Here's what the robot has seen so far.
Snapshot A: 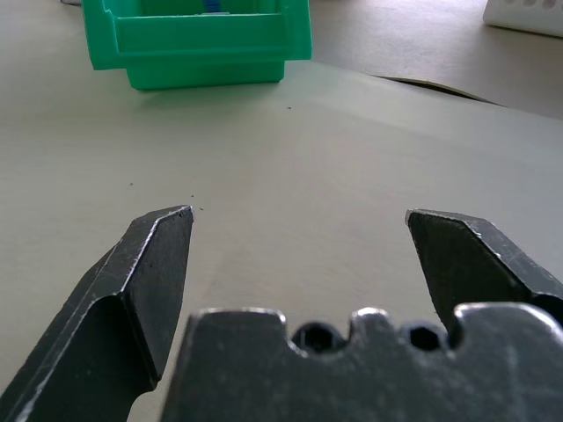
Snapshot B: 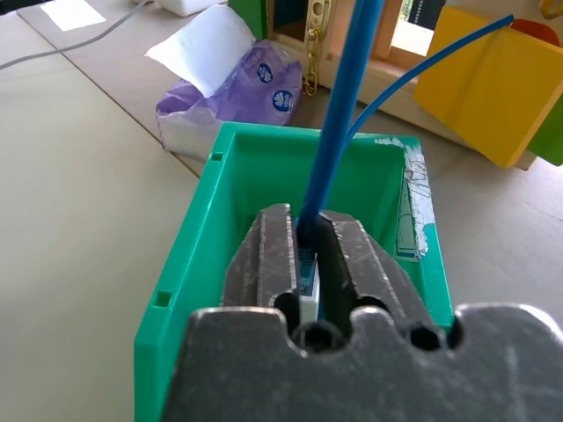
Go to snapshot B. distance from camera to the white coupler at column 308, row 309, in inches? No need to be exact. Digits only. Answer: 4
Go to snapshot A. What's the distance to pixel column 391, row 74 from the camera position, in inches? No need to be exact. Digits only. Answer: 10
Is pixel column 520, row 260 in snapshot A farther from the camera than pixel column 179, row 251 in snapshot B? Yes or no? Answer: No
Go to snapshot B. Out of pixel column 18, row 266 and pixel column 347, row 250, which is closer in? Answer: pixel column 347, row 250
